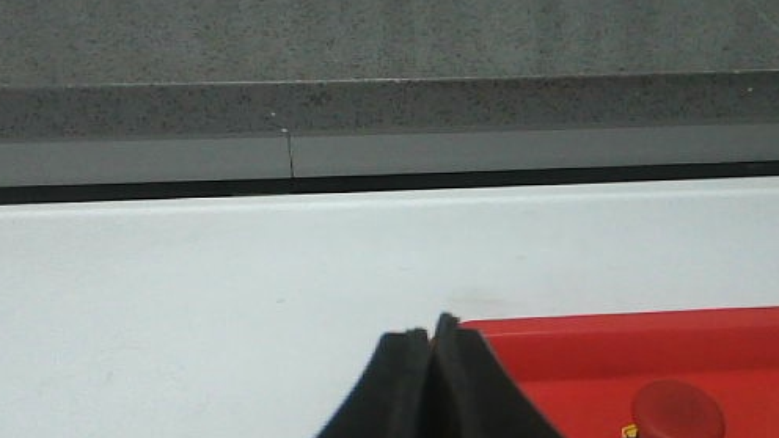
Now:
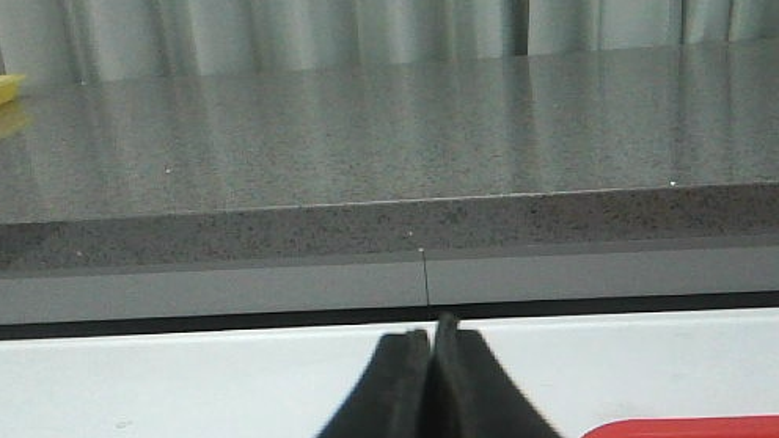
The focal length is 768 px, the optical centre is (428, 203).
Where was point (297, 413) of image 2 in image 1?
[163, 303]
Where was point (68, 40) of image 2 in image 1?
out of view
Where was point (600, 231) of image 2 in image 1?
[462, 115]
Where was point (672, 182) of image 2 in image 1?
[534, 71]
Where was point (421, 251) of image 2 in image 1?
[284, 132]
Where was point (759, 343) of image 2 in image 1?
[596, 222]
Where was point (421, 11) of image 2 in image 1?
out of view
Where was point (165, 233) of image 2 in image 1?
[1, 107]
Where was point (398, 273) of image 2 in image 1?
[261, 150]
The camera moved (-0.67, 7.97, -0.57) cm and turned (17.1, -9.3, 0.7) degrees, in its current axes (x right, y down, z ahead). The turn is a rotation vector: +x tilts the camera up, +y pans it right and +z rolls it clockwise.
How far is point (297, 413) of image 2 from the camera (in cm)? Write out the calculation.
Match in image 1: (163, 303)
Lens distortion: small
With the camera's turn undone = (163, 303) rotated by (-17.1, 9.3, -0.7) degrees = (283, 546)
Shift in y = 546 - 413 = 133 px
Pixels from centre = 546 - 203 = 343 px
Depth = (focal length · move down - pixels from centre · move ahead) / shift = (768 · 7.97 - 343 · (-0.57)) / 133 = (6120.96 - (-195.51)) / 133 = 6316.47 / 133 = 47.5 cm
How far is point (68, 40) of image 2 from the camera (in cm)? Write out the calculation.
Match in image 1: out of view, so can't triangulate
Depth ≈ 118.0 cm
